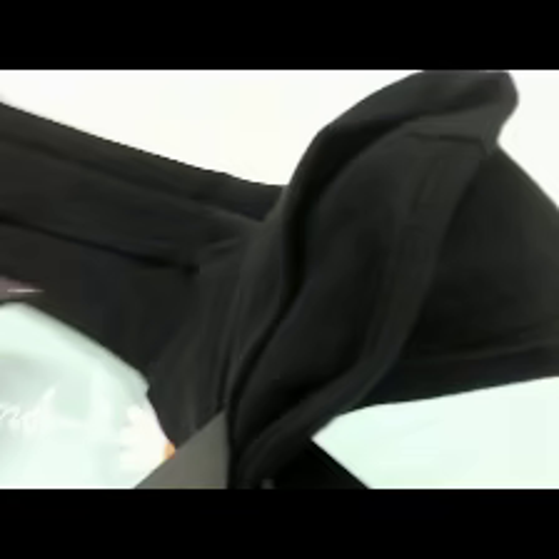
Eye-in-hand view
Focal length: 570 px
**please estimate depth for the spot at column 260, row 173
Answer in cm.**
approximately 40.0cm

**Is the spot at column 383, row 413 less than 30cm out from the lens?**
no

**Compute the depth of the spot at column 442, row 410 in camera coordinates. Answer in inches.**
approximately 14.8in

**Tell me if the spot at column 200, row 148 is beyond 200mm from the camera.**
yes

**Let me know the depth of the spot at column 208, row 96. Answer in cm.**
approximately 41.0cm

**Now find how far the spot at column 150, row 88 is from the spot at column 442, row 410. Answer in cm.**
approximately 30.8cm

